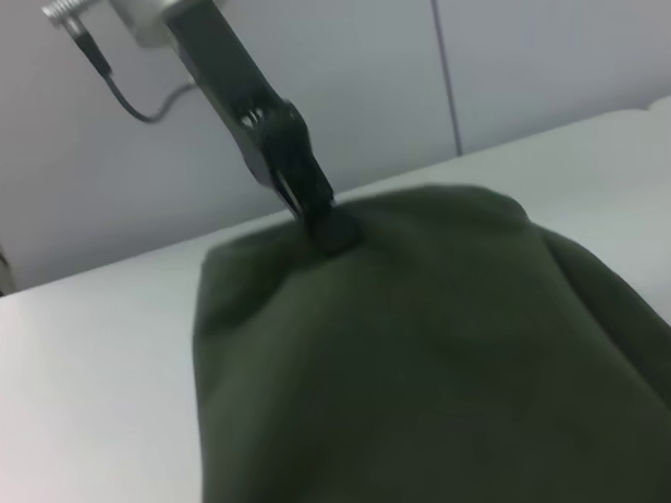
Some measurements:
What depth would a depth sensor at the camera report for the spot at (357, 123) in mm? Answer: 764 mm
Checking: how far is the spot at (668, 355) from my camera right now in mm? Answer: 417 mm
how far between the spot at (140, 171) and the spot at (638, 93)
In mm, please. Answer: 443 mm
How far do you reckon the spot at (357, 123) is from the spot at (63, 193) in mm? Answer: 247 mm
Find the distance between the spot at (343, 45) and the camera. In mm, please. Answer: 741 mm
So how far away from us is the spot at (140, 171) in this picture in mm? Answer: 737 mm
